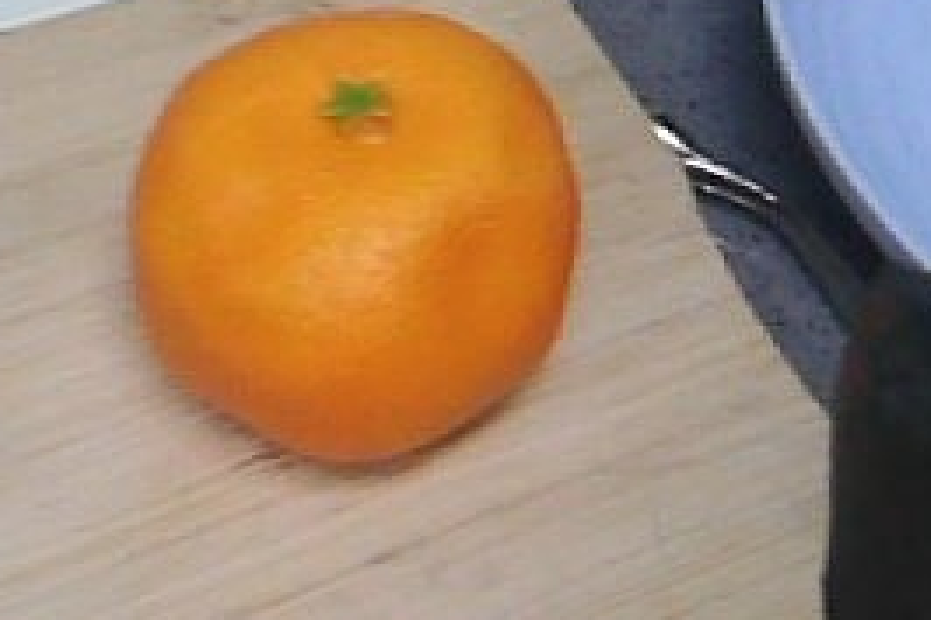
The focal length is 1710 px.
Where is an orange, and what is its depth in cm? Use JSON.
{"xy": [355, 190], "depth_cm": 25.6}
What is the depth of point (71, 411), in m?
0.291
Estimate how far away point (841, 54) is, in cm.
35.9
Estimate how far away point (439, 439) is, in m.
0.274
